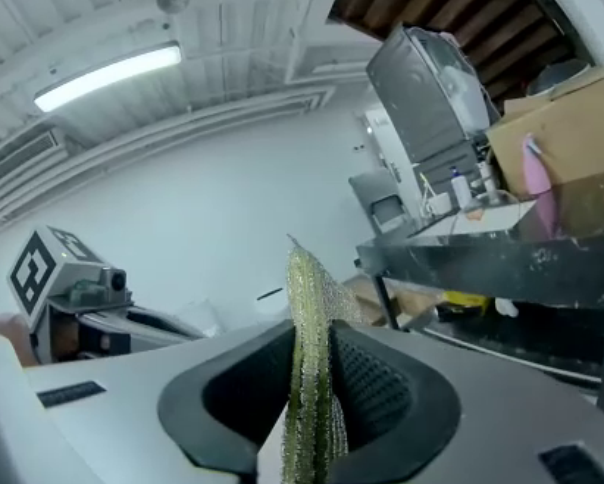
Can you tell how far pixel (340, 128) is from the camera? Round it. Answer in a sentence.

Judging by eye, pixel (340, 128) is 2.9m from the camera.

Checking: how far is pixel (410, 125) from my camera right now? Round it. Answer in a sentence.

Pixel (410, 125) appears at a camera distance of 1.3m.

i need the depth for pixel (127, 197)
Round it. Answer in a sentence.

The distance between the lens and pixel (127, 197) is 2.3m.

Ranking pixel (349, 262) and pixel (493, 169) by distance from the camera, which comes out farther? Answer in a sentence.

For pixel (349, 262) versus pixel (493, 169), the deeper object is pixel (349, 262).

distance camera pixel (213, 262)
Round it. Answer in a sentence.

From where the picture was taken, pixel (213, 262) is about 2.5m away.

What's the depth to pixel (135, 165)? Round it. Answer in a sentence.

The scene depth at pixel (135, 165) is 2.3m.

